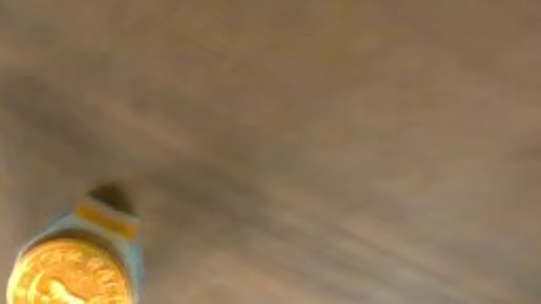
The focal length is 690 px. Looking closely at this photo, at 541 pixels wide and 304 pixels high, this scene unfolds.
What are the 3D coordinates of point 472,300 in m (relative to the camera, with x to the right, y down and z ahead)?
(0.078, 0.059, 0.277)

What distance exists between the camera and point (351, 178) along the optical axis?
10.39 inches

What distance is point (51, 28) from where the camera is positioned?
243mm

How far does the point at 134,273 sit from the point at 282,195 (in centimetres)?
6.7

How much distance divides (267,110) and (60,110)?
7.6 cm

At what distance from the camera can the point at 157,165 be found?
255 mm

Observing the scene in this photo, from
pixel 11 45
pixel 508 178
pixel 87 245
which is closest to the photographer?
pixel 87 245

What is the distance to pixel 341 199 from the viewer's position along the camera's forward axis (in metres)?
0.27

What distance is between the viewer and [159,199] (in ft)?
0.84

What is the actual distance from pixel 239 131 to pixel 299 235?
0.05 metres

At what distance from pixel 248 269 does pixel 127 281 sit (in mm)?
64

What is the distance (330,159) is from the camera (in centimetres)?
26.2

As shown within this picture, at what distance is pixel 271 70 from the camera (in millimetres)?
254

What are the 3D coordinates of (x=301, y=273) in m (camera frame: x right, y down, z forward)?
(0.011, 0.047, 0.268)

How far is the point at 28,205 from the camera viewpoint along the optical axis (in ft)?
0.83

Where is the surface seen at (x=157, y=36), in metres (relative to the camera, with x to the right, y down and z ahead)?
(-0.041, -0.041, 0.248)

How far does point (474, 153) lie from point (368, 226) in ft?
0.15

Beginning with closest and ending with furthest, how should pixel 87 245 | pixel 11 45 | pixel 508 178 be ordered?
pixel 87 245
pixel 11 45
pixel 508 178

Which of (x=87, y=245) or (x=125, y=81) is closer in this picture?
(x=87, y=245)

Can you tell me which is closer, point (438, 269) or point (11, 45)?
point (11, 45)

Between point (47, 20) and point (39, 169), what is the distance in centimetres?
5.5

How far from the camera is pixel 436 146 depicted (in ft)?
0.87
